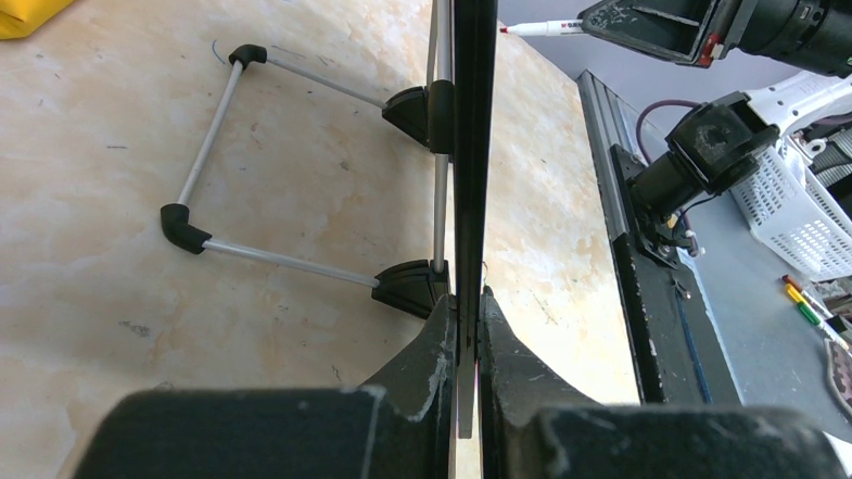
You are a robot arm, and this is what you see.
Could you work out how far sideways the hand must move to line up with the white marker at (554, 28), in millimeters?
61 millimeters right.
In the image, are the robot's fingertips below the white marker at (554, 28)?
Yes.
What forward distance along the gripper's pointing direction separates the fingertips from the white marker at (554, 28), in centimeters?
~25.0 centimeters.
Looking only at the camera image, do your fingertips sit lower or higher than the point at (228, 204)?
Lower.
